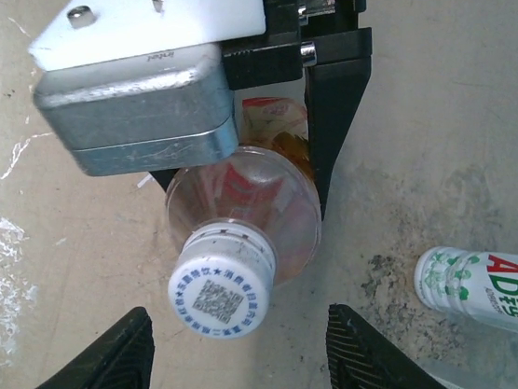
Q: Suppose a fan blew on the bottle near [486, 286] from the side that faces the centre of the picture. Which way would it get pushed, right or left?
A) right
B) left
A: A)
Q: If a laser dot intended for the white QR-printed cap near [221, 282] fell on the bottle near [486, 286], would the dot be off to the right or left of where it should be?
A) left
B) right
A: B)
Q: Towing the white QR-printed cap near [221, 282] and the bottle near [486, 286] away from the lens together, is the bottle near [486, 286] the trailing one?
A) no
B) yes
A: A)
